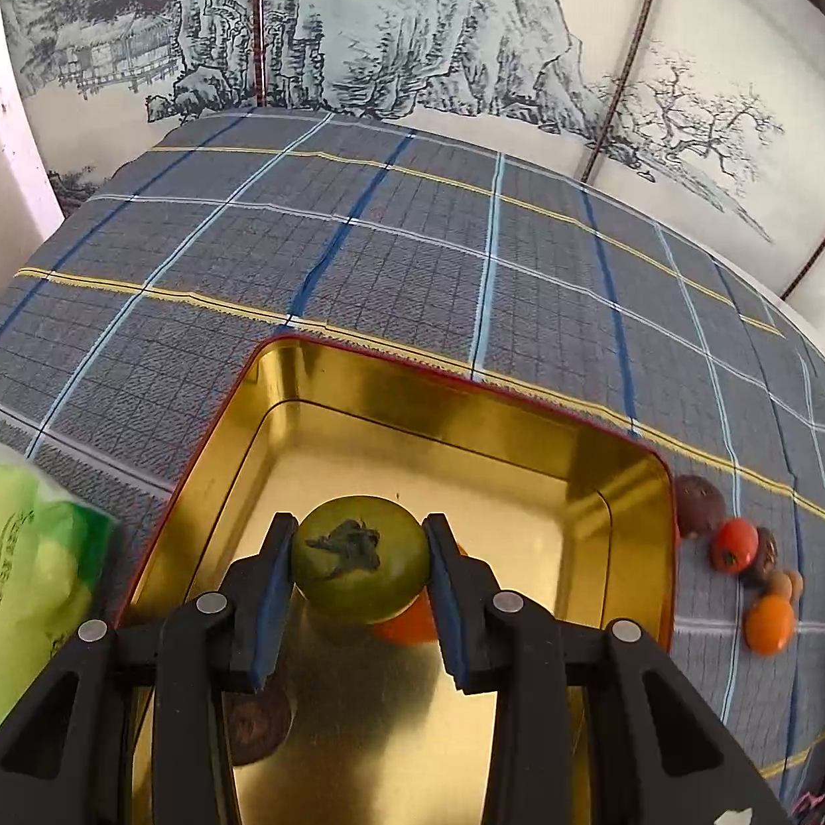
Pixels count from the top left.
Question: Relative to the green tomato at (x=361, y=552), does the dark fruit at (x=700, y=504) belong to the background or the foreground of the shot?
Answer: The background

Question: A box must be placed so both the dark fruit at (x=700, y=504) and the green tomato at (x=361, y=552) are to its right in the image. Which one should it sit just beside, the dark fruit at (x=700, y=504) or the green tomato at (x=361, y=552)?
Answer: The green tomato

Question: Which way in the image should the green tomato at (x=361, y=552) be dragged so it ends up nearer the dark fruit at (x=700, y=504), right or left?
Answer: Right

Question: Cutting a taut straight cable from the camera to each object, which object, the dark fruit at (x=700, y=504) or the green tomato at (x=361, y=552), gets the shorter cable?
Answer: The green tomato

